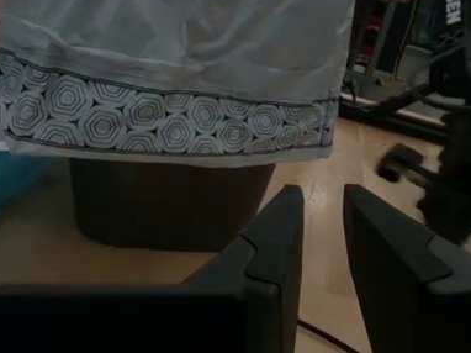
The bin seen at (170,199) has a depth from the camera of thirty centimetres.
The off-center distance of the bin seen at (170,199) from the gripper centerline is ten centimetres left.
